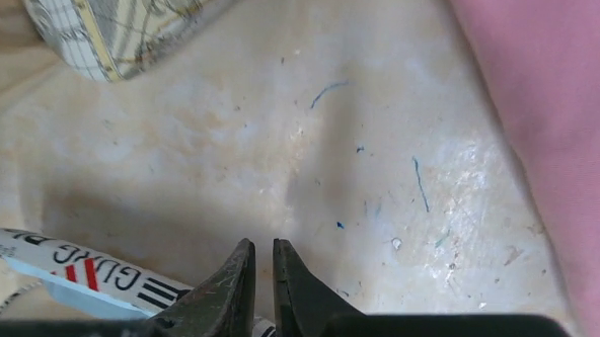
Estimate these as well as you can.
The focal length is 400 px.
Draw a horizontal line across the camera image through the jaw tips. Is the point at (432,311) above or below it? below
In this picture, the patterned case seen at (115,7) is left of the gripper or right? left
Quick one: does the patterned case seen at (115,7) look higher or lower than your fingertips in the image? higher
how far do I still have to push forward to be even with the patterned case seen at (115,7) around 62 mm
